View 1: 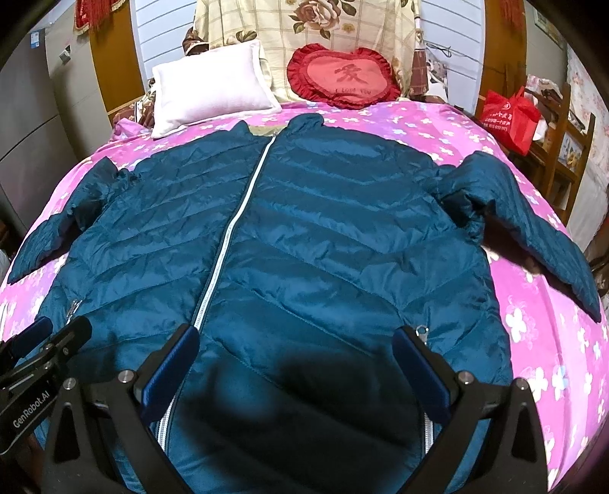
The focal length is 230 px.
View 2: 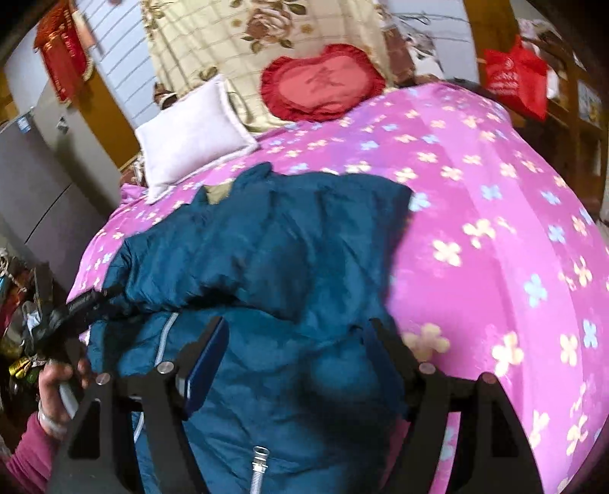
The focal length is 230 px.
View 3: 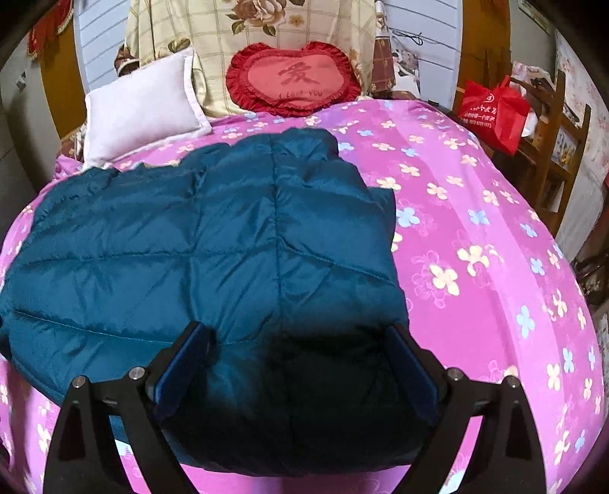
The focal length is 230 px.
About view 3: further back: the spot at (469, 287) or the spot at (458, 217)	spot at (458, 217)
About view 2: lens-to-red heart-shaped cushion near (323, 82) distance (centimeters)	63.0
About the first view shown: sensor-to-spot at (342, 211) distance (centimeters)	23.4
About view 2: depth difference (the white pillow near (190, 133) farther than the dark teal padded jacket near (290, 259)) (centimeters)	41.4
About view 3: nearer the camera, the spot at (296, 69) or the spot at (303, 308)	spot at (303, 308)
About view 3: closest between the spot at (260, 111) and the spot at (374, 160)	spot at (374, 160)
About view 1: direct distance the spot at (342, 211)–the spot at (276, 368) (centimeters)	16.6
